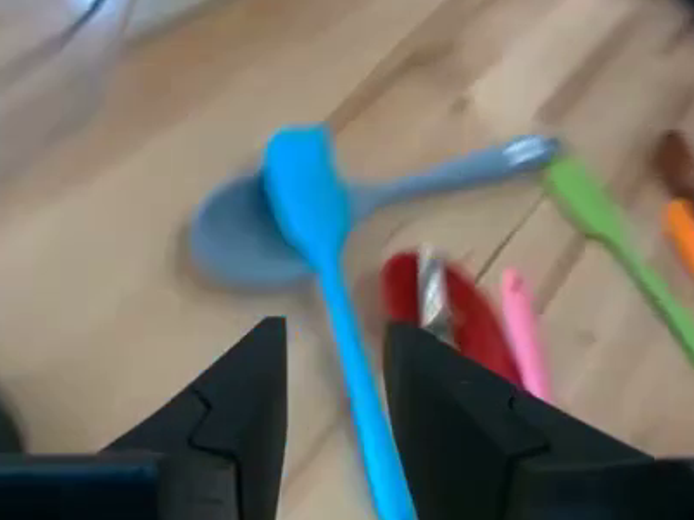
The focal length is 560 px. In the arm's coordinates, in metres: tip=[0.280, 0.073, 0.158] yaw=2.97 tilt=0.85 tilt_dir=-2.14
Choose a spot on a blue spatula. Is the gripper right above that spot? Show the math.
Blue spatula: pixel (334, 299)
Where the gripper would land: (166, 424)
Gap right in the picture ≈ 0.069 m
Gap up in the picture ≈ 0.058 m
Picture right, in the arm's axes = (cos(yaw), sin(yaw)) = (cos(2.97), sin(2.97)) = (-0.985, 0.171)
Picture up, in the arm's axes = (-sin(yaw), cos(yaw)) = (-0.171, -0.985)
Move = gap right * picture right + gap up * picture up = 0.069 * (-0.985, 0.171) + 0.058 * (-0.171, -0.985) = (-0.078, -0.045) m
Target = tip + move = (0.280, 0.073) + (-0.078, -0.045) = (0.202, 0.028) m
Distance to move = sqrt((-0.078)^2 + (-0.045)^2) = 0.090 m
Lined up (within 0.02 m)? 0.090 >= 0.02, so no
